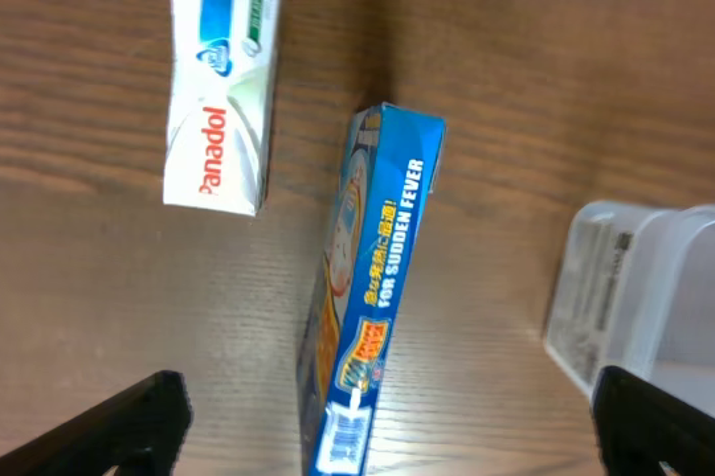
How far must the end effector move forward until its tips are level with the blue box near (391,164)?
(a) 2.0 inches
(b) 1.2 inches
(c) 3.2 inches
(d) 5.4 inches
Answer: (c)
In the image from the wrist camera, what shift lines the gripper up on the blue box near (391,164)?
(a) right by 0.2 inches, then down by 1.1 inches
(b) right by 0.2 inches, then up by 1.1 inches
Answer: (b)
